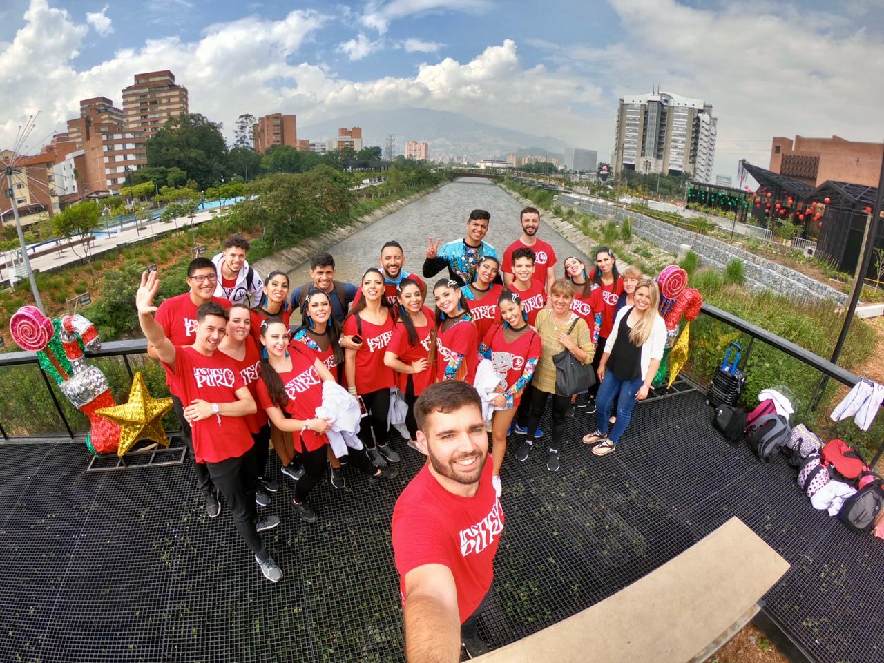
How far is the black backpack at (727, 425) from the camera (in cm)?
410.5
